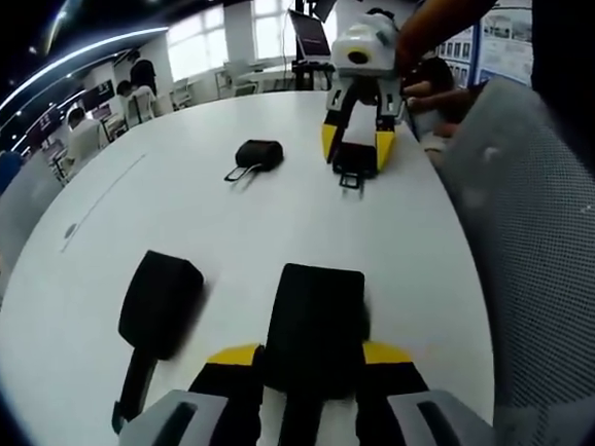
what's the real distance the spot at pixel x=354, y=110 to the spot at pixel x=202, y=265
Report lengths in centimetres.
44.9 cm
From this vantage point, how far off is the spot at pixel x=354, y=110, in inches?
17.2 in
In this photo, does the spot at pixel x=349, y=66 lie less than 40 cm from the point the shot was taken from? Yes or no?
Yes
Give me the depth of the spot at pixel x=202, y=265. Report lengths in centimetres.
16.3 cm
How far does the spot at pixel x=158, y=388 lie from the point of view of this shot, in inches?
3.5 in
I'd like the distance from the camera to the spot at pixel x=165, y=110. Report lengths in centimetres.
290.4 cm
